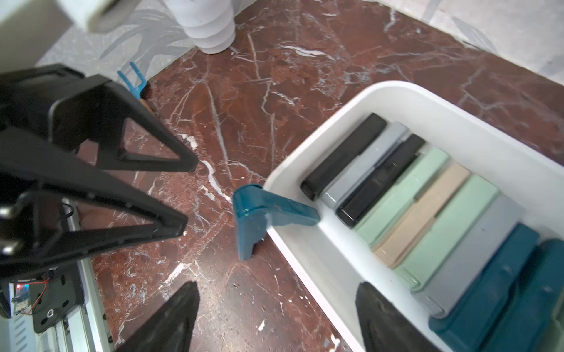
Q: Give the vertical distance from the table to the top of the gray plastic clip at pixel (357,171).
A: 38 mm
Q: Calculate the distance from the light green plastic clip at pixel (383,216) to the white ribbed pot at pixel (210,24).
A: 431 mm
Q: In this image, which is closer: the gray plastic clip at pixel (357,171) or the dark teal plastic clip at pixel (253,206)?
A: the dark teal plastic clip
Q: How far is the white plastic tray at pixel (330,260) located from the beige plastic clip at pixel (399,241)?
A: 82 mm
